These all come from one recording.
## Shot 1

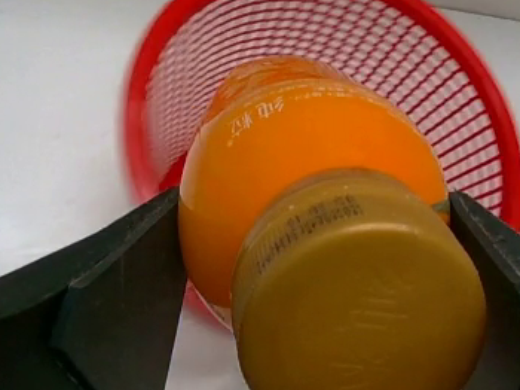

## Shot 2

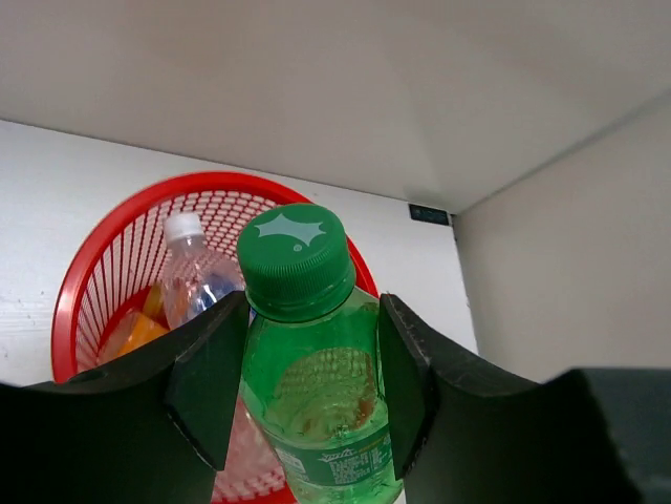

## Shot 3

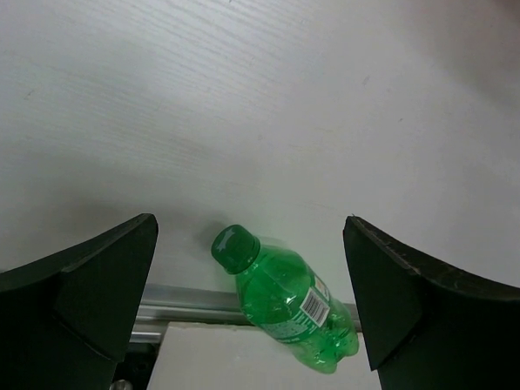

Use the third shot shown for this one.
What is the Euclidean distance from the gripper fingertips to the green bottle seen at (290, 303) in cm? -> I'd put it at 11.5 centimeters.
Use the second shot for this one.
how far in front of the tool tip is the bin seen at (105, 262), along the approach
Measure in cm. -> 10.1 centimeters more.
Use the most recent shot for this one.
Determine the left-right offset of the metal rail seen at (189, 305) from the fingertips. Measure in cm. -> It's 5.4 centimeters left.
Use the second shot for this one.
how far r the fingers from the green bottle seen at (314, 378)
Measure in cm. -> That's about 2.9 centimeters.
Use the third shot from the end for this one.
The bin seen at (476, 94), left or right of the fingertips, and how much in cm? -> Roughly 10.9 centimeters right for the bin seen at (476, 94).
